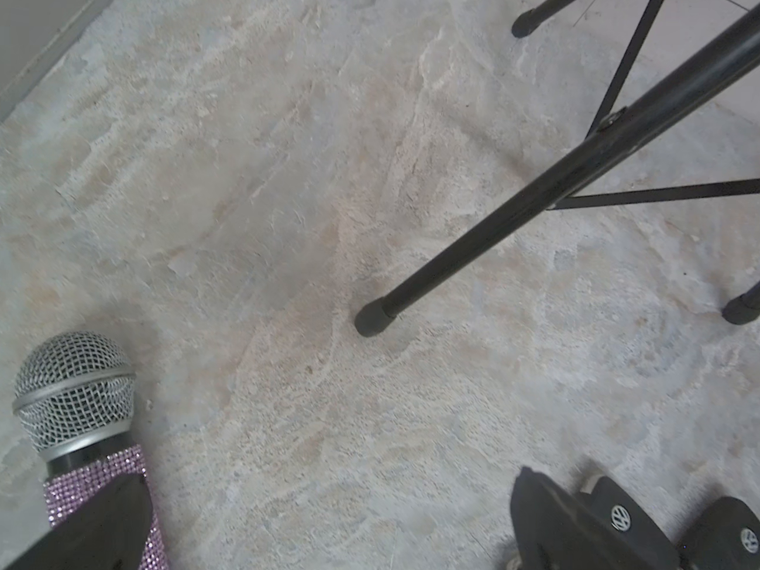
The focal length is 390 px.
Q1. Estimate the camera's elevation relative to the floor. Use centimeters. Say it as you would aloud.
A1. twenty-four centimetres

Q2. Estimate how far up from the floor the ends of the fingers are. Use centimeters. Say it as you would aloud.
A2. fourteen centimetres

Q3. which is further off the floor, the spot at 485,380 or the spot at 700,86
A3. the spot at 700,86

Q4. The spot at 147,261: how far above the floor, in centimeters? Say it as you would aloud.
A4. zero centimetres

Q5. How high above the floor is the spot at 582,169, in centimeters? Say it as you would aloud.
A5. thirteen centimetres

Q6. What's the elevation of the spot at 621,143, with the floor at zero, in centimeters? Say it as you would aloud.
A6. fourteen centimetres

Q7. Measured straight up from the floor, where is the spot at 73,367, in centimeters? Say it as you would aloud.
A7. five centimetres

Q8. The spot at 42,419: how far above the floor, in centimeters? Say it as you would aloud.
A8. four centimetres

